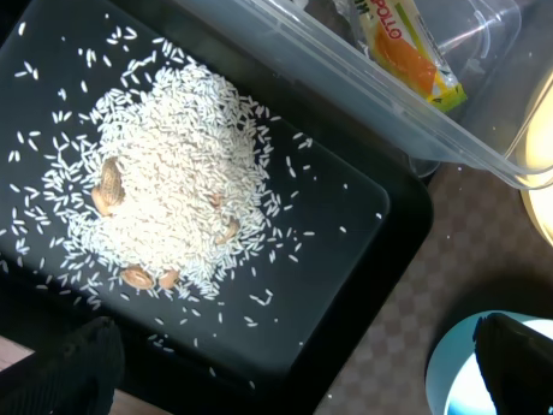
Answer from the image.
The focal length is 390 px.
From the current fingertip position, the snack wrapper is reached by moving 6.4 centimeters to the right, 5.6 centimeters up and 18.9 centimeters forward.
